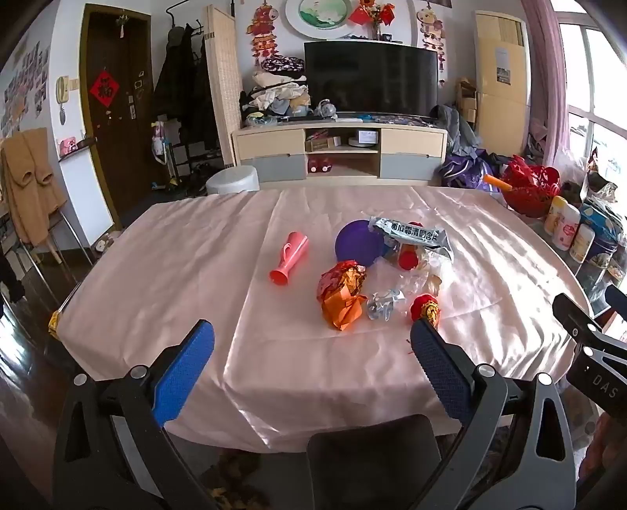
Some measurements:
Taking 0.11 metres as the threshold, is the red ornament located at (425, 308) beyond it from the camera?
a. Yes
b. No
a. Yes
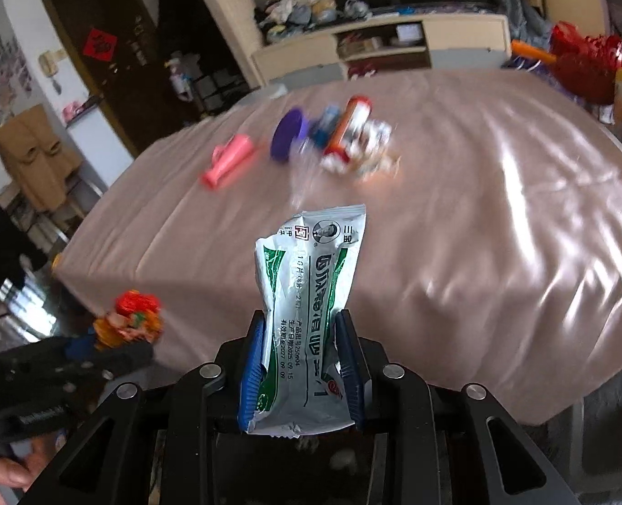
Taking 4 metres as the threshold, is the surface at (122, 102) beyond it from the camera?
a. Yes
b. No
b. No
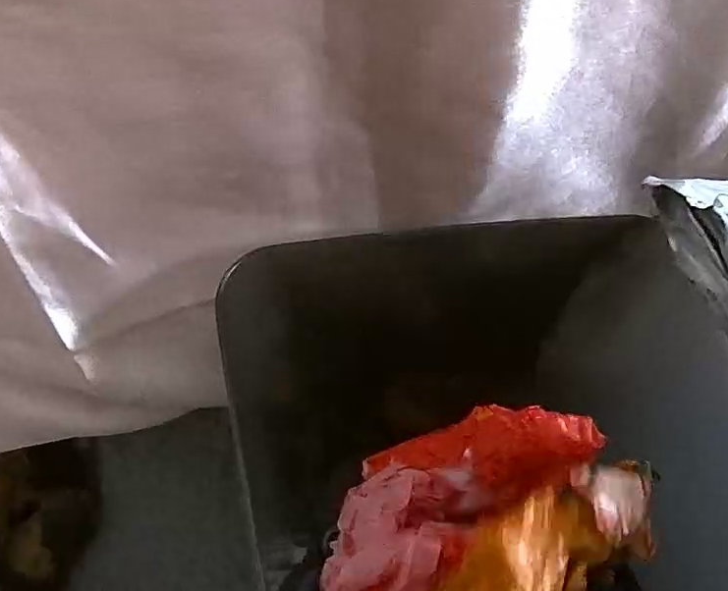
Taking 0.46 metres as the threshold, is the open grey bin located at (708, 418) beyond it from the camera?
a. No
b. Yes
a. No
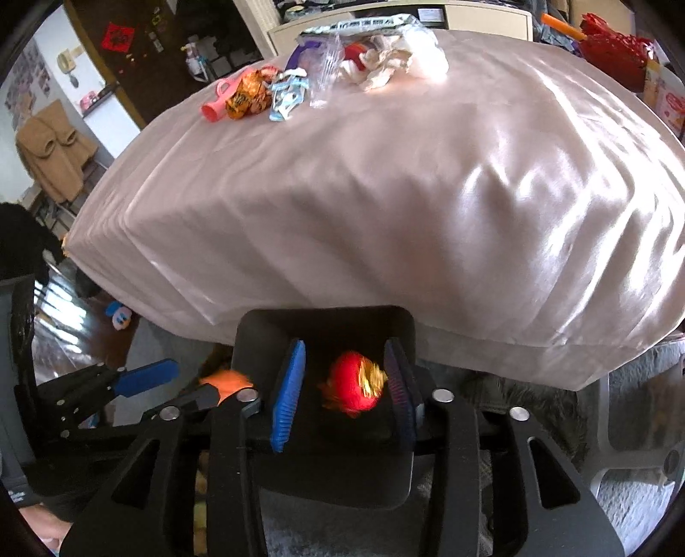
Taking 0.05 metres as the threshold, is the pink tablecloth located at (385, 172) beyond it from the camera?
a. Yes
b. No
a. Yes
